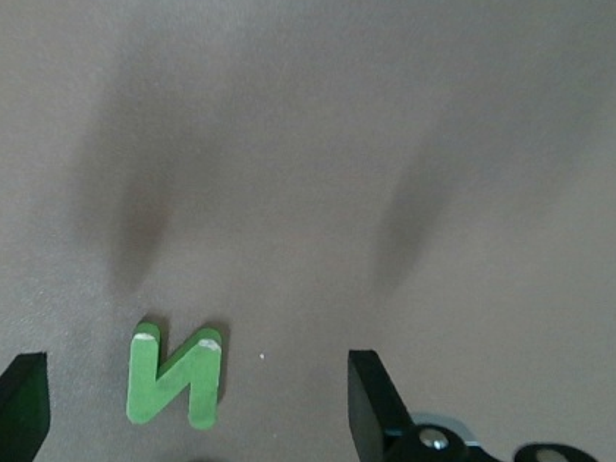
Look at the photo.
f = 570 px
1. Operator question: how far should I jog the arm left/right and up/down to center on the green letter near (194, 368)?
left: 0.3 cm; down: 1.3 cm
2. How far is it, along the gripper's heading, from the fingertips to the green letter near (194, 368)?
approx. 2.4 cm
